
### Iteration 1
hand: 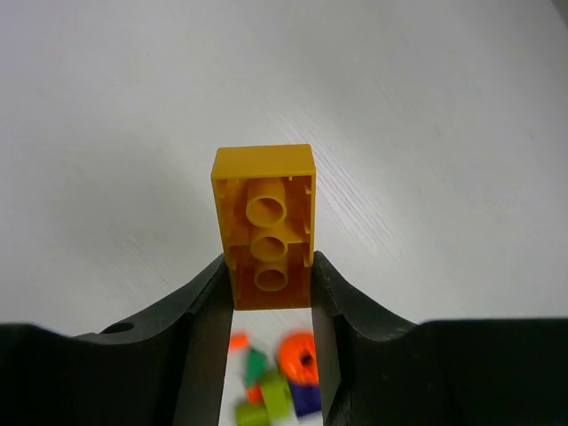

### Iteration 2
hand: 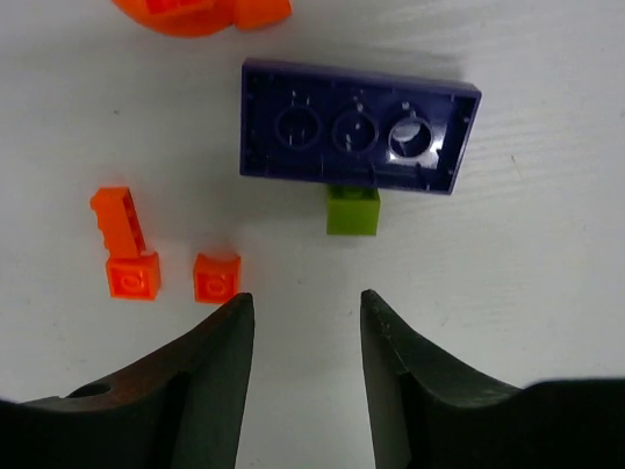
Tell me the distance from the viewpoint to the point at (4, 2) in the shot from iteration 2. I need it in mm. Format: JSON {"estimate_mm": 119}
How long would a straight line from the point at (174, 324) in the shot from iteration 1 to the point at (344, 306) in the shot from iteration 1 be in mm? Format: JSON {"estimate_mm": 41}
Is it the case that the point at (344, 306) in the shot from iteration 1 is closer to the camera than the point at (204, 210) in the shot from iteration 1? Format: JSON {"estimate": true}
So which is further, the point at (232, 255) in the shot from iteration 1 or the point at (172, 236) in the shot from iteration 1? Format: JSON {"estimate": "point at (172, 236) in the shot from iteration 1"}
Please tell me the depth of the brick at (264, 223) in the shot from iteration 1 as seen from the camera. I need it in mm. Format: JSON {"estimate_mm": 113}
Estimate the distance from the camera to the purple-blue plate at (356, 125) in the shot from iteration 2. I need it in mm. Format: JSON {"estimate_mm": 126}
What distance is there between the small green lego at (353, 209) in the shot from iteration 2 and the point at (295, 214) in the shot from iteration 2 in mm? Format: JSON {"estimate_mm": 25}
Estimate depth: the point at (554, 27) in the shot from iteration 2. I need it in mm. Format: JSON {"estimate_mm": 122}
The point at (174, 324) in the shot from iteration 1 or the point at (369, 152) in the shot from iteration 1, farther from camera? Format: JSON {"estimate": "point at (369, 152) in the shot from iteration 1"}
